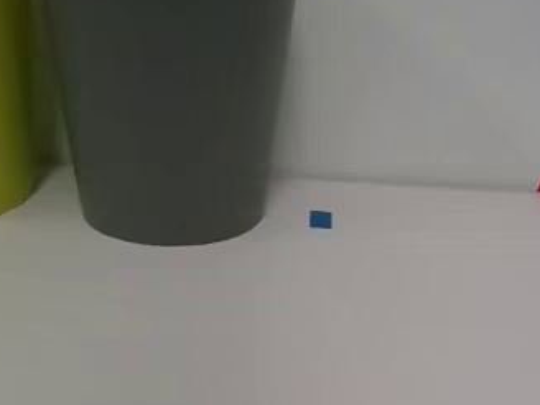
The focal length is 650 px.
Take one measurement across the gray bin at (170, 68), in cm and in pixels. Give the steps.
True span ~ 16.3 cm
Edges: (58, 74), (280, 85)
Apparent span = sqrt((280 - 58)**2 + (85 - 74)**2) = 222 px
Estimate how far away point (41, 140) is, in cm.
64.2
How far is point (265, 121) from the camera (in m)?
0.49
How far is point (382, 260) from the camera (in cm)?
50.3
